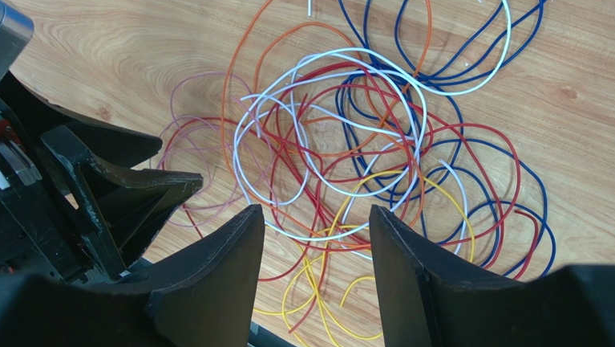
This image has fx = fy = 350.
**Question:** what's the real distance pixel <184, 295> to pixel <321, 173>
No need to be exact. Spell it out.
**Answer:** Two hundred six millimetres

**Question:** What's the camera's distance to pixel <265, 59>? No need to be exact. Spell it out.
**Answer:** Two hundred sixty-nine millimetres

**Question:** What's the camera depth reading for pixel <246, 79>? No need to be exact. Spell it out.
**Answer:** Two hundred seventy-six millimetres

